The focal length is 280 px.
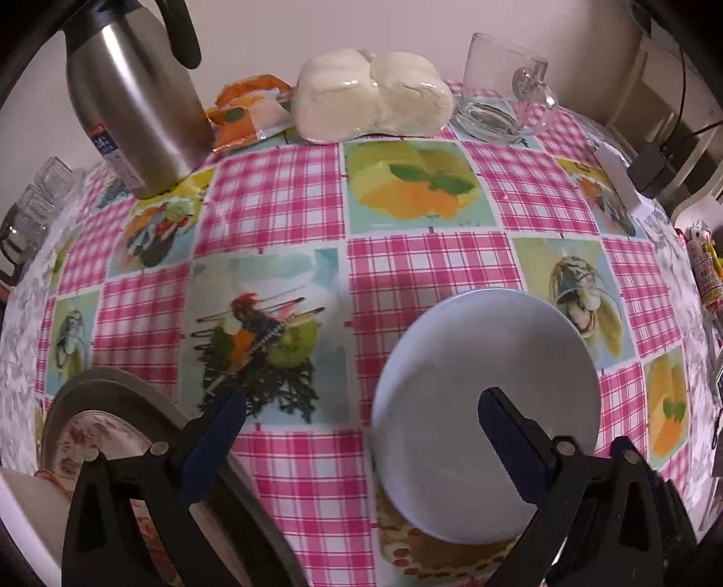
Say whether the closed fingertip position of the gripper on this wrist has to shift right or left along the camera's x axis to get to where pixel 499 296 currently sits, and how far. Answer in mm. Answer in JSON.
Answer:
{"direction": "right", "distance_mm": 63}

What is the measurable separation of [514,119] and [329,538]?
1.280 feet

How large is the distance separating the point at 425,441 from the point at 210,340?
0.480 feet

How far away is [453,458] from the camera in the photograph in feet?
0.41

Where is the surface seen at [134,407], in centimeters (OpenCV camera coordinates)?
(-11.1, 4.8, 9.7)

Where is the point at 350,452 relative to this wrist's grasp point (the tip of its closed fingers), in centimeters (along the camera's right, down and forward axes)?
(-0.5, 4.5, 1.1)

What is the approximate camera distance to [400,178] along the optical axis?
207 millimetres

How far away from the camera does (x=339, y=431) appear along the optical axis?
146 mm

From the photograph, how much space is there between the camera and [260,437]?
144mm

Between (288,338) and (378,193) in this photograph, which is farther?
(378,193)

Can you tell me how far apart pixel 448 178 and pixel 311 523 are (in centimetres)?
27.0

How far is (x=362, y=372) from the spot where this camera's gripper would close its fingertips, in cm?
2.7

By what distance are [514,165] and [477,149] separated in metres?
0.04

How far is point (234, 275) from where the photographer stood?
7.15 inches

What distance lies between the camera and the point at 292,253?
186 millimetres

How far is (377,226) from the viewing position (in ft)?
0.63

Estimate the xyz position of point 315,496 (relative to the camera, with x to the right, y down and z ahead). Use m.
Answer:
(-0.026, 0.106, 0.132)

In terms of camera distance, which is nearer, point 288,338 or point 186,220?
point 288,338

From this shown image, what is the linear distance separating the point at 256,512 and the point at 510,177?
0.991ft

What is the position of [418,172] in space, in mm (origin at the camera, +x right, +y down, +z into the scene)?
(49, -116, 210)

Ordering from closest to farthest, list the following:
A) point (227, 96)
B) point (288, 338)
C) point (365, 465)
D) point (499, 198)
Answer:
point (365, 465) → point (288, 338) → point (499, 198) → point (227, 96)

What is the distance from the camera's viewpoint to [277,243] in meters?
0.19

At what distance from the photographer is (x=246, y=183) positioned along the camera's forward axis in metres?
0.21

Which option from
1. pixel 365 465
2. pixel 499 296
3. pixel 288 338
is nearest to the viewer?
pixel 499 296

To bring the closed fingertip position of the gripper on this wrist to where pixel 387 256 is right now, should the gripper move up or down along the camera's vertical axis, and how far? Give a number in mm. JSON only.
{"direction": "up", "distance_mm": 71}

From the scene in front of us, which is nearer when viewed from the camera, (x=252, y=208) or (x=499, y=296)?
(x=499, y=296)

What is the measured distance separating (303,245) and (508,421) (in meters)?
0.16
